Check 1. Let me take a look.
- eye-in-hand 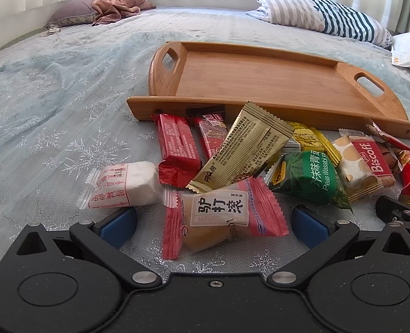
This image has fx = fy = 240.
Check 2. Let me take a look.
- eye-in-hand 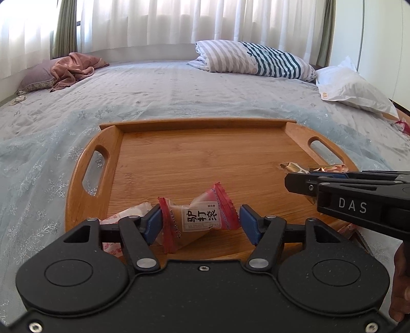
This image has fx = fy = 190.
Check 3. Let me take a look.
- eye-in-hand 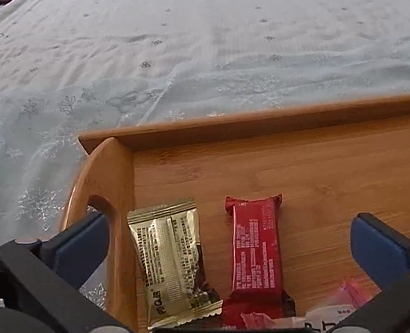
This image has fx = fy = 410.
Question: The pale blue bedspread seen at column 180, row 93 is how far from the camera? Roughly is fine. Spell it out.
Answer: Sixteen inches

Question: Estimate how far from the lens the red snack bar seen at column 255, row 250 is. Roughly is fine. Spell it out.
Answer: Nine inches

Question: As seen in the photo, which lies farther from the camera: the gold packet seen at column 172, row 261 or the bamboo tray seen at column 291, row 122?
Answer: The bamboo tray

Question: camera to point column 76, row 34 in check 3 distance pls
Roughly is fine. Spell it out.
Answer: Twenty-four inches

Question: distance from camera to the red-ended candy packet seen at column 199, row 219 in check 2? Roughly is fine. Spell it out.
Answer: Six inches

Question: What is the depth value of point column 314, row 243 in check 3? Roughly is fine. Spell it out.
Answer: Nine inches

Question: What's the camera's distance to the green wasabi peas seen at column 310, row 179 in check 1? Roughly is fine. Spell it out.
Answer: Six inches

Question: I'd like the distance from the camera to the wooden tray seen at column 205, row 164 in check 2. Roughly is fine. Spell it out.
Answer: Ten inches

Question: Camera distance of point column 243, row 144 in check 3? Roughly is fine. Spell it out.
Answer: Thirteen inches

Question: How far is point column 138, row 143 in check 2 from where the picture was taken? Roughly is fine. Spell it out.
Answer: Eleven inches

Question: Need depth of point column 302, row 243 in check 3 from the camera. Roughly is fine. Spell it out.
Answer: Nine inches

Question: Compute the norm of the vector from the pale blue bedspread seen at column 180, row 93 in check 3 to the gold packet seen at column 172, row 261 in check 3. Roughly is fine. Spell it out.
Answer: Nine inches

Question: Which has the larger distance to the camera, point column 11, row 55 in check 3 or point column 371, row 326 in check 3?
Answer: Point column 11, row 55 in check 3

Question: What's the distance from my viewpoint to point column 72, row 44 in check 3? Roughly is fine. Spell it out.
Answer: Twenty-two inches

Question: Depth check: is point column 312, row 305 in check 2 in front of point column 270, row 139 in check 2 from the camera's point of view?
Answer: Yes

